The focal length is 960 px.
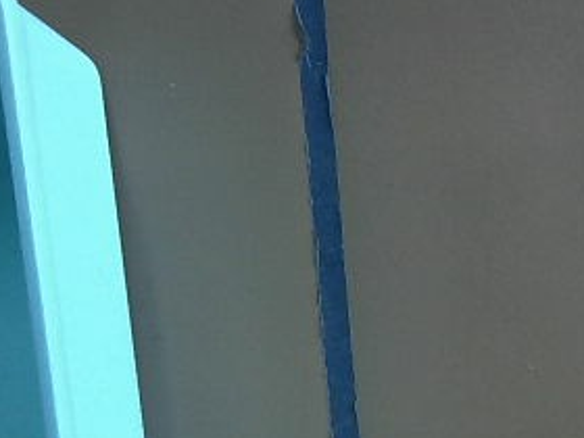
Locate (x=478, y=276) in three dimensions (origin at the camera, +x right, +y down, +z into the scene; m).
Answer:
(0.066, 0.020, 0.337)

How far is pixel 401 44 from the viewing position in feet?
1.10

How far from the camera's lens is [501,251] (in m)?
0.34

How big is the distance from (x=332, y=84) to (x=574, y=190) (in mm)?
93

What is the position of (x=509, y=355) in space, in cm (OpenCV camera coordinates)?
(7.8, 4.9, 33.7)

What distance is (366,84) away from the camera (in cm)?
33.7

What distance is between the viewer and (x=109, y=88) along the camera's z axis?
34.6cm

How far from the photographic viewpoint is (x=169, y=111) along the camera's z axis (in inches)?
13.57

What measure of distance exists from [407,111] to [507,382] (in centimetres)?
10.3

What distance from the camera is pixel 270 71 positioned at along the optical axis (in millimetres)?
340

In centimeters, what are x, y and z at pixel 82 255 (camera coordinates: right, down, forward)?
(-6.0, 1.1, 29.1)

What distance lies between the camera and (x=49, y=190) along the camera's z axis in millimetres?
260

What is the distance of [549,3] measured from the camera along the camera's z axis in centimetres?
32.9

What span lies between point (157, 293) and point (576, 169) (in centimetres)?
15.4

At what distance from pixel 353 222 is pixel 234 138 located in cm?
5.0

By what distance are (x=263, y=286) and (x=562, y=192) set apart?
0.11m

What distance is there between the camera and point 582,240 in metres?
0.33

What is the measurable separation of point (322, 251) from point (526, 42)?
0.335ft
